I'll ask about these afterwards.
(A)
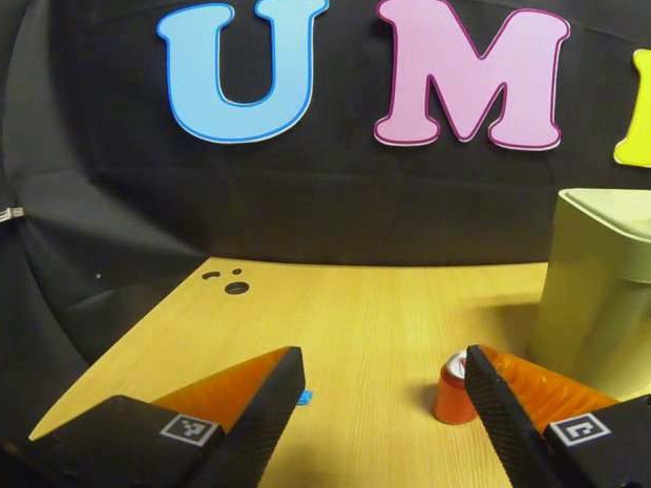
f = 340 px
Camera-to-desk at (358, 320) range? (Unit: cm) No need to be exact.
59 centimetres.
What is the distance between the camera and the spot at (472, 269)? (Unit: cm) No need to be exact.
73 centimetres.
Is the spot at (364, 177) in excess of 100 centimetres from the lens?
No.
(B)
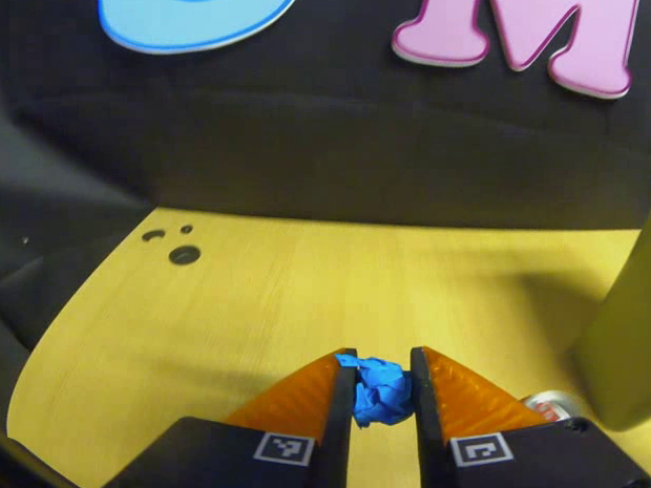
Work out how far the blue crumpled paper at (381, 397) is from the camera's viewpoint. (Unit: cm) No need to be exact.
11 centimetres.
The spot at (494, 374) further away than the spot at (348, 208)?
No.
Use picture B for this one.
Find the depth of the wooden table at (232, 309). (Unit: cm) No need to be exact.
43 centimetres.
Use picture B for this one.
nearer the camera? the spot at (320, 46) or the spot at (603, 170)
The spot at (320, 46).
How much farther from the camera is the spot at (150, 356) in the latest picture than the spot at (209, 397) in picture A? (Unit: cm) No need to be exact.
24 centimetres.
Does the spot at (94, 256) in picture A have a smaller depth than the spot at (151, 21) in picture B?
No.
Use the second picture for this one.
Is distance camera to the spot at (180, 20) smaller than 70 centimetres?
Yes.
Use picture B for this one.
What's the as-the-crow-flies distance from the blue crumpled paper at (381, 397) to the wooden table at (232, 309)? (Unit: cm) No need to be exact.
34 centimetres.
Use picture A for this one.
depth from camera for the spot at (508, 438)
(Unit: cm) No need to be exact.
8 centimetres.
